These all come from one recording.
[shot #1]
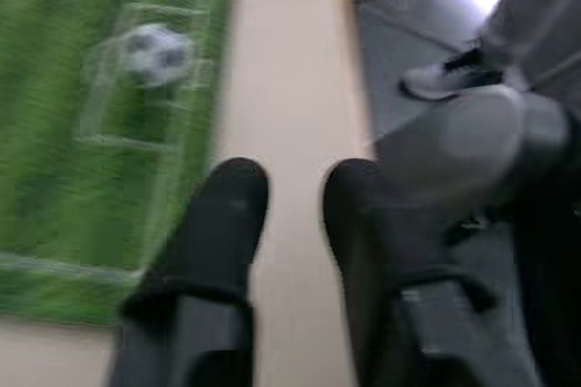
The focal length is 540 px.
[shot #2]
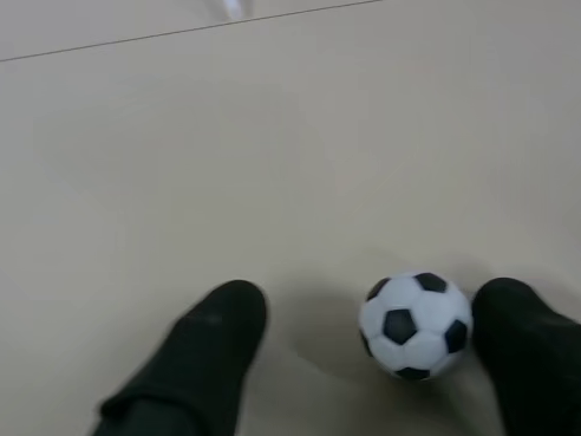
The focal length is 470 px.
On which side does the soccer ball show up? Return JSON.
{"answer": "right"}
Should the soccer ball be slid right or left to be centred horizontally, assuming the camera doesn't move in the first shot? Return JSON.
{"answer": "right"}
